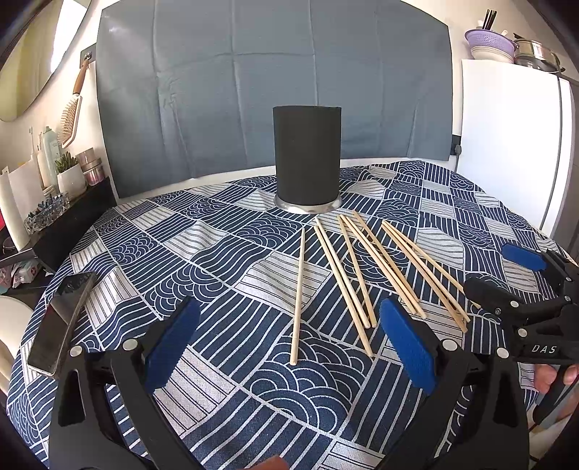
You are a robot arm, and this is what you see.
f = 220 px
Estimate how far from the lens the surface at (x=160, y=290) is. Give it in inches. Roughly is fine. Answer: 8 inches, roughly.
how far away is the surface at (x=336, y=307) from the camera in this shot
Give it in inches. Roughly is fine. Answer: 7 inches or so.
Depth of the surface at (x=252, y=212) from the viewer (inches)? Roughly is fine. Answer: 14 inches or so.
